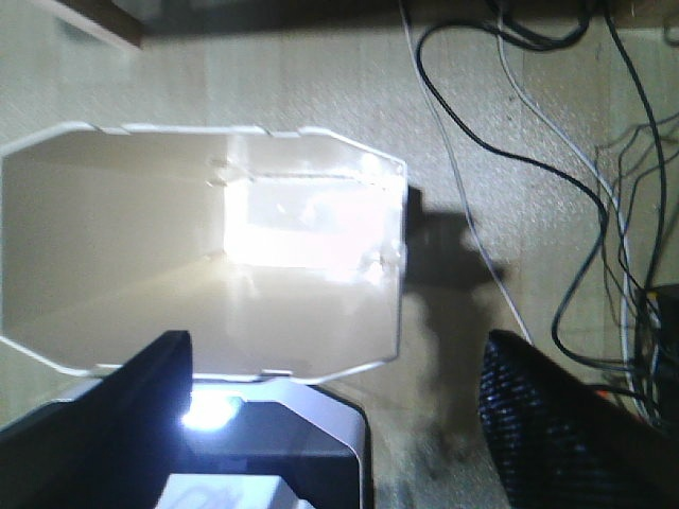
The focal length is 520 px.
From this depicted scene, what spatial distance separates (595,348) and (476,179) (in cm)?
31.9

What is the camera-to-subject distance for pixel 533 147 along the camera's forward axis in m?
0.825

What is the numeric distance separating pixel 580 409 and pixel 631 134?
2.843ft

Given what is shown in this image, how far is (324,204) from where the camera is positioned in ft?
2.679

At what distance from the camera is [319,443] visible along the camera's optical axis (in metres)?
0.633

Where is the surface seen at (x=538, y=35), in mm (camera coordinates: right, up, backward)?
(301, 307, -817)

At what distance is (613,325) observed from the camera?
82.4 centimetres

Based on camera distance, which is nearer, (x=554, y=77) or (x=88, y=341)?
(x=88, y=341)

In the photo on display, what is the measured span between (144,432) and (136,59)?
0.898 meters

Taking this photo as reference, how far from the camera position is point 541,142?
2.711 ft

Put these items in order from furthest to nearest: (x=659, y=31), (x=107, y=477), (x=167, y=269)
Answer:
(x=659, y=31) > (x=167, y=269) > (x=107, y=477)

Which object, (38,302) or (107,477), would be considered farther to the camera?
(38,302)

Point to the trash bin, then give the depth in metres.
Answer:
[201, 244], 0.737 metres

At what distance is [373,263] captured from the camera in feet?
2.616

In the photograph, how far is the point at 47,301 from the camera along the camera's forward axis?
1.553ft

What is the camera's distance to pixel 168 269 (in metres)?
0.632

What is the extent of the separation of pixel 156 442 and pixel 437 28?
83.8 centimetres

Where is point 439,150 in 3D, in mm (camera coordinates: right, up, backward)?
(154, 135, -830)
